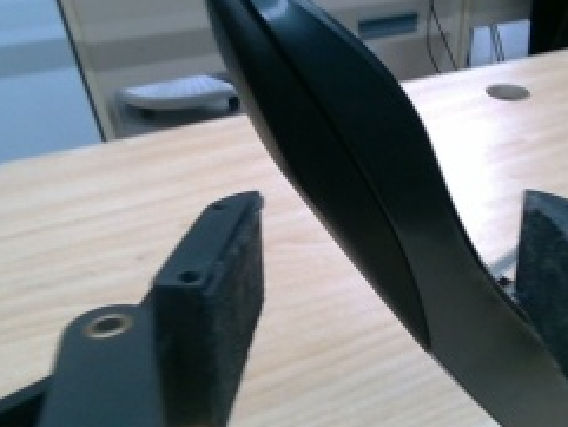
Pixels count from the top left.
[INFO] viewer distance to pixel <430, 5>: 5.2 feet
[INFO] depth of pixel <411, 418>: 0.8 feet
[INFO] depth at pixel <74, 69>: 4.4 feet
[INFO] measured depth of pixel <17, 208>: 1.5 feet
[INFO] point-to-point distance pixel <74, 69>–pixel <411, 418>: 4.4 feet
